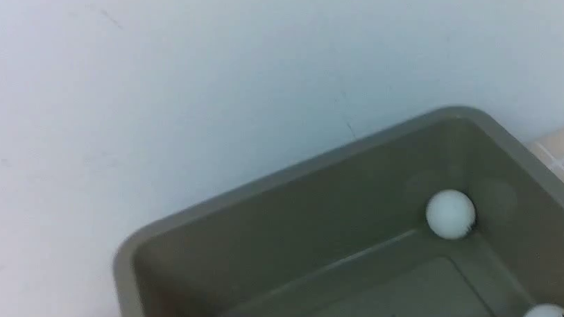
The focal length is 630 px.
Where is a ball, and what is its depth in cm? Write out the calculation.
Location: (449, 206)
Edge pixels: (450, 189), (450, 238)
Size in the image = 238 - 189 = 49 px
Actual size ≈ 4.0 cm
Depth = focal length × actual size / size in the image = 630 × 4.0 / 49 = 51.4 cm
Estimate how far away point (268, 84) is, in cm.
44.0
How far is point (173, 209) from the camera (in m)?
0.475
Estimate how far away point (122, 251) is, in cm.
43.7
